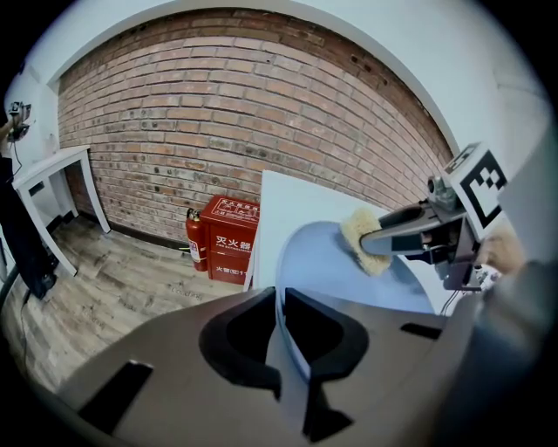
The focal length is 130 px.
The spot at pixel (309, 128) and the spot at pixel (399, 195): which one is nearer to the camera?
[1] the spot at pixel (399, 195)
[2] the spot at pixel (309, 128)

2

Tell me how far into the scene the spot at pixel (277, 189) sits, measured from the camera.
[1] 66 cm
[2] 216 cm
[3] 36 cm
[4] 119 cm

3

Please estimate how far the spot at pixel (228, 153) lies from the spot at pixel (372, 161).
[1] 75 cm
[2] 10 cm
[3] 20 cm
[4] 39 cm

1

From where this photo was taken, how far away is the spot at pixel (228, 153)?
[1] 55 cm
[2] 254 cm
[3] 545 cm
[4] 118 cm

1

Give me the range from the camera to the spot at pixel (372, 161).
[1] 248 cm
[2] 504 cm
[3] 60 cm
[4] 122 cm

3

